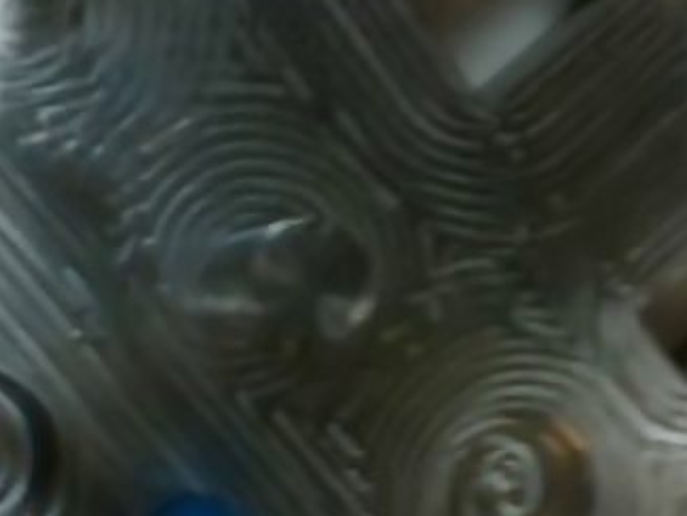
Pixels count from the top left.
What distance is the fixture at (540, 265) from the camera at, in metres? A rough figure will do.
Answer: 0.22 m.
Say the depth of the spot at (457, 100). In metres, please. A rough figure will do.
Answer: 0.21 m.
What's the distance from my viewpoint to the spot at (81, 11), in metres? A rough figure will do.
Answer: 0.20 m.
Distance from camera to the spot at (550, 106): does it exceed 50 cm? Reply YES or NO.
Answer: NO.
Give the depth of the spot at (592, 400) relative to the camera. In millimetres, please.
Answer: 222 mm.
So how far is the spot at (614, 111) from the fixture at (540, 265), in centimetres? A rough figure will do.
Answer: 3 cm.
